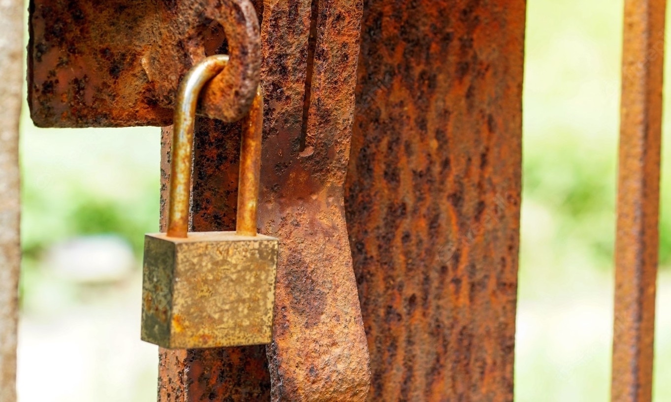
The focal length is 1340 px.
real distance the padlock at <214, 260> to the metal loop at <186, 151> ... 0.033 metres.
the padlock distance from lens ... 0.386 metres.
depth to the metal loop at <186, 151> ... 0.392 metres.
direct distance the spot at <124, 45>–the spot at <448, 280> ... 0.201 metres.
sensor-to-spot at <124, 45> distance ... 0.417 metres.
